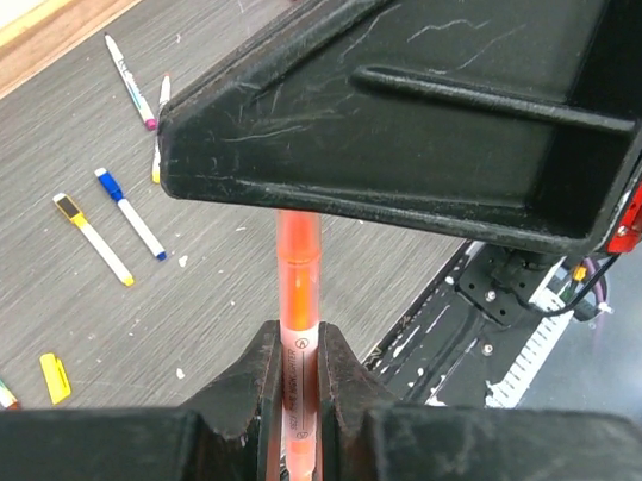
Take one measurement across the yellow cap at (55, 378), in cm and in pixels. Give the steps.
True size ≈ 4.1 cm
Opposite edges: (47, 354), (62, 399)
Apparent size = √((62 - 47)² + (399 - 354)²) = 47 px
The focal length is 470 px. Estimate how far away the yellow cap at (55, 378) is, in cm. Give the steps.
Depth = focal length × true size / apparent size = 470 × 4.1 / 47 = 41.0 cm
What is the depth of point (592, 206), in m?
0.09
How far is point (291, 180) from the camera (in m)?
0.09
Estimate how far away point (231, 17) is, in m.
0.55
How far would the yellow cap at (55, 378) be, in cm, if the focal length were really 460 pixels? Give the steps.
Depth = focal length × true size / apparent size = 460 × 4.1 / 47 = 40.1 cm
